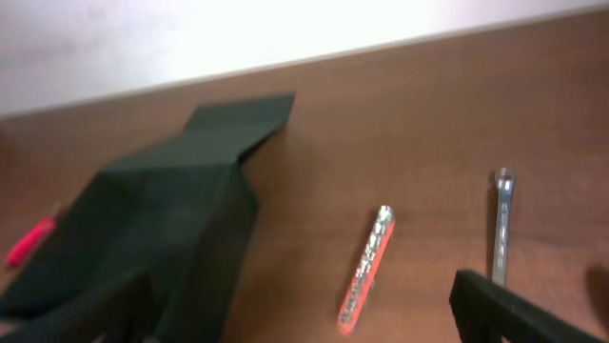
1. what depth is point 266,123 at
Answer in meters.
0.505 meters
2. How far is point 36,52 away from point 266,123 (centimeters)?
59.0 centimeters
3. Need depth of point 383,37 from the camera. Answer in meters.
0.575 meters
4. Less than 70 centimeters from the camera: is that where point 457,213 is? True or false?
true
